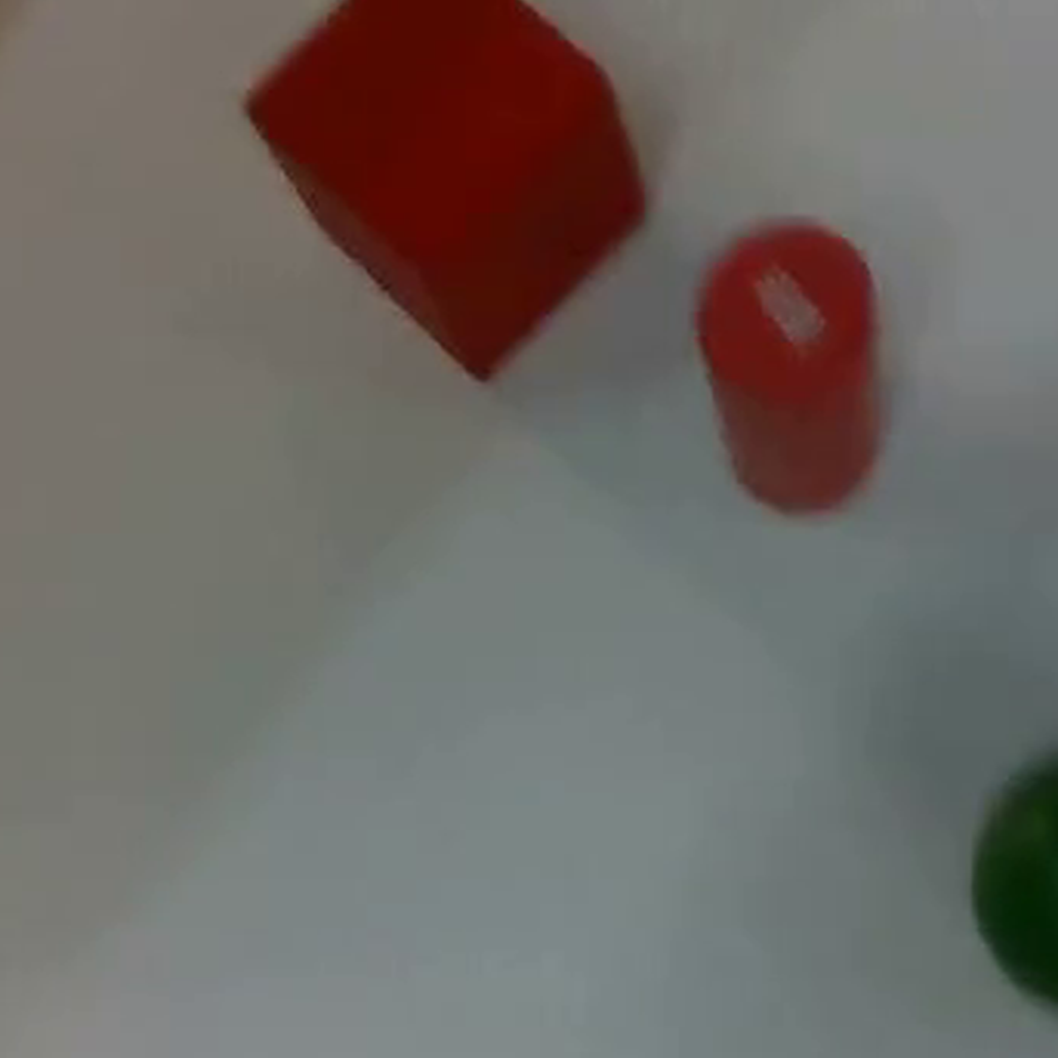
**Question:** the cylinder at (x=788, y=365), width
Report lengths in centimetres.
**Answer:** ~3 centimetres

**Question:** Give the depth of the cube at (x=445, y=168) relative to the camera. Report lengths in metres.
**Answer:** ~0.32 metres

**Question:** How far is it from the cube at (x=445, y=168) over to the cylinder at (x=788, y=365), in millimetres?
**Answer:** ~73 millimetres

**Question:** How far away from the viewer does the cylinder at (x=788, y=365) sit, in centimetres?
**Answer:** ~30 centimetres

